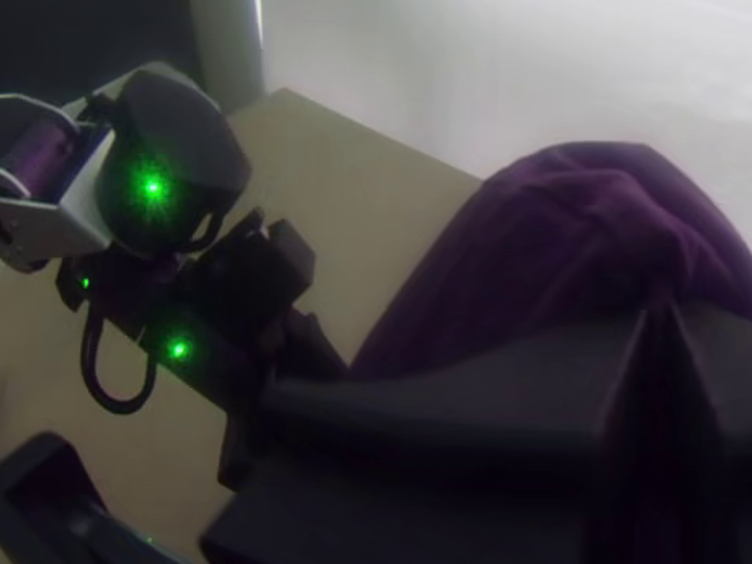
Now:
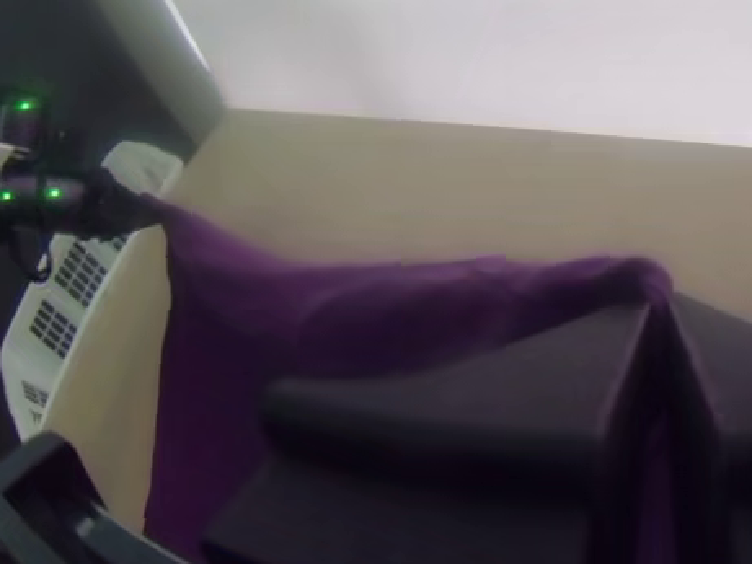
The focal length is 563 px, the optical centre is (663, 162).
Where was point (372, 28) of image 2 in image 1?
[454, 80]
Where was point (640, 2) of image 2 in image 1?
[712, 149]
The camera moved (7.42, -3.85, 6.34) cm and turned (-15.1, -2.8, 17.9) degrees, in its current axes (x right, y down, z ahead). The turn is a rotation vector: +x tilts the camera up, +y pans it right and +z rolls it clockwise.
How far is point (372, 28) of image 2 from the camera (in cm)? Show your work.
Same point in image 1: (454, 80)
Lens distortion: too large to triangulate
Estimated depth ~ 65.9 cm
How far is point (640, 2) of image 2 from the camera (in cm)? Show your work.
Same point in image 1: (712, 149)
Lens distortion: small
Corrected for the turn = (712, 149) rotated by (15.1, 2.8, -17.9) degrees = (712, -22)
Parallax in x = 712 - 640 = 72 px
Pixels from centre = 712 - 663 = 49 px
Depth = (focal length * move right - pixels from centre * move ahead) / parallax = (563 * 7.42 - 49 * 6.34) / 72 = (4177.46 - 310.66) / 72 = 3866.8 / 72 = 53.7 cm
